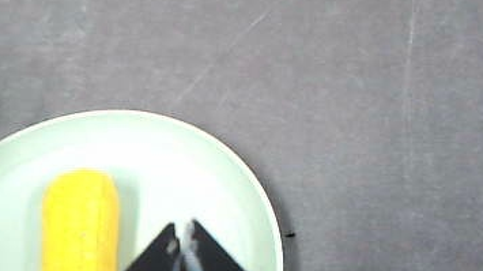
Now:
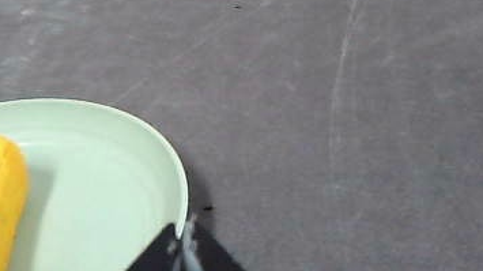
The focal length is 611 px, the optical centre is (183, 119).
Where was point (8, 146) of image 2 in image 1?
[103, 182]
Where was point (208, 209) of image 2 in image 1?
[291, 235]
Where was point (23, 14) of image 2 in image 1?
out of view
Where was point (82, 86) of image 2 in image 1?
[146, 73]
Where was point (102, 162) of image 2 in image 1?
[185, 182]
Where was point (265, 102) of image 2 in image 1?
[335, 103]
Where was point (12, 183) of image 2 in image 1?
[112, 222]
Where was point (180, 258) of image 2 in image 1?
on the gripper
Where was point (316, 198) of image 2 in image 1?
[393, 226]
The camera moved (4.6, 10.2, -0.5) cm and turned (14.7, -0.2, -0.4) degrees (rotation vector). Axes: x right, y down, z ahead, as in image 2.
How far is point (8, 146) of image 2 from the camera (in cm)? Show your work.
In image 1: (103, 182)
Lens distortion: small
Without the rotation = (103, 182) rotated by (-14.7, 0.2, 0.4) degrees = (99, 348)
Disparity in y = 348 − 146 = 202 px
Pixels from centre = 348 − 119 = 229 px
Depth = (focal length × move down − pixels from centre × move ahead) ÷ disparity = (611 × 10.2 − 229 × (-0.5)) ÷ 202 = (6232.2 − (-114.5)) ÷ 202 = 6346.7 ÷ 202 = 31.4 cm
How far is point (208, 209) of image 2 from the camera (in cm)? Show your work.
In image 1: (291, 235)
Lens distortion: small
Without the rotation = (291, 235) rotated by (-14.7, 0.2, 0.4) degrees = (301, 411)
Disparity in y = 411 − 209 = 202 px
Pixels from centre = 411 − 119 = 292 px
Depth = (focal length × move down − pixels from centre × move ahead) ÷ disparity = (611 × 10.2 − 292 × (-0.5)) ÷ 202 = (6232.2 − (-146)) ÷ 202 = 6378.2 ÷ 202 = 31.6 cm
